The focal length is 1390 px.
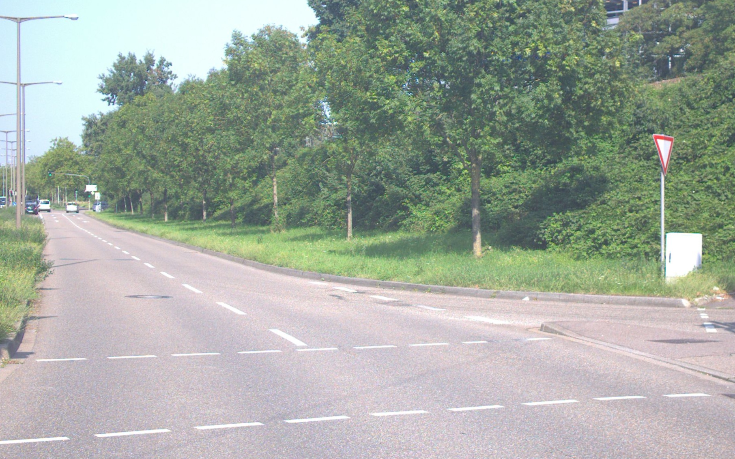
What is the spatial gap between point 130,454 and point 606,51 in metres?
24.6

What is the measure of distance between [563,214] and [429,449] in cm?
2727

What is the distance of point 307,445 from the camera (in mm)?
9110

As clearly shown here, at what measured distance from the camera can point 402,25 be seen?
107 ft

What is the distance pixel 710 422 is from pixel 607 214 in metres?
23.2

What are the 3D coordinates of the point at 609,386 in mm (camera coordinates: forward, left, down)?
(12800, -2224, 1435)

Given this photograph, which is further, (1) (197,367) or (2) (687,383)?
(1) (197,367)

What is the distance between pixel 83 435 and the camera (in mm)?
9662

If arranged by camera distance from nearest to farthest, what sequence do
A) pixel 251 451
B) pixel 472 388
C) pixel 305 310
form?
1. pixel 251 451
2. pixel 472 388
3. pixel 305 310

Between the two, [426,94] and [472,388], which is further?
[426,94]

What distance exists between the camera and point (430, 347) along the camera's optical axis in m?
15.9

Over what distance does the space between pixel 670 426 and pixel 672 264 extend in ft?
61.6

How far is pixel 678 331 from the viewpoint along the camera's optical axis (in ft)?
59.0

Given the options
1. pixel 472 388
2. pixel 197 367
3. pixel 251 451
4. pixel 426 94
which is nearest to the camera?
pixel 251 451

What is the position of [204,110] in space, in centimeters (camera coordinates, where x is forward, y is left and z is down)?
(7578, 891, -646)

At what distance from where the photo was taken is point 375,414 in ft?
35.0

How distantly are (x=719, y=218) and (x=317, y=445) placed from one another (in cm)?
2303

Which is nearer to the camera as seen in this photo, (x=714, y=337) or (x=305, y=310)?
(x=714, y=337)

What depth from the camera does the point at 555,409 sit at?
11.0 metres

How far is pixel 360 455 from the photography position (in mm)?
8898

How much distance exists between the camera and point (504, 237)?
128ft

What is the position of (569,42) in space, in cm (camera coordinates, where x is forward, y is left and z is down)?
(3096, -451, -414)

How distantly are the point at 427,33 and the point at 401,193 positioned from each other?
63.9ft
